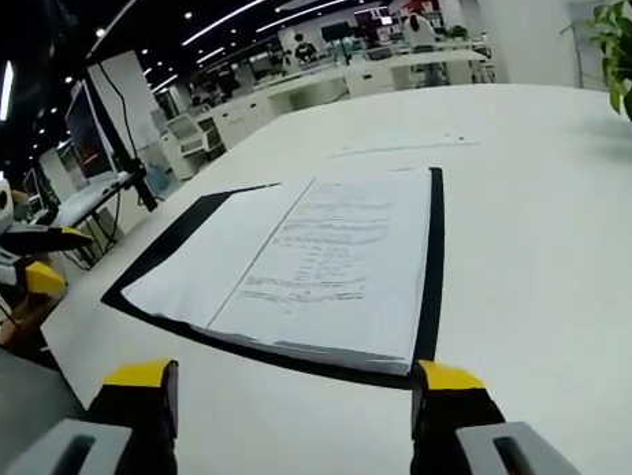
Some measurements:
Q: Camera distance of the point at (457,80)? Report lengths in cm.
A: Roughly 390.2 cm
Q: What's the camera's distance to the point at (494,223)? Report lengths in cm.
A: Roughly 26.5 cm
Q: Give me the range from the camera to the point at (420,73). Report lengths in cm.
A: Roughly 385.3 cm
Q: Could you check if the point at (223,226) is closer to the camera than 60 cm? Return a boolean.
A: True
Q: If I'm looking through this camera, how far away is the point at (179,163)? Report lengths in cm.
A: Roughly 326.3 cm
Q: How far is the point at (200,296) from me, looking through this camera? Report lengths in cm.
A: Roughly 29.9 cm
Q: How far are the point at (420,73) and the point at (457,80) from each other? Report lengths in cm.
A: Roughly 70.9 cm
Q: What is the distance between the camera and the point at (360,186)? Report lengths in cm.
A: Roughly 39.3 cm
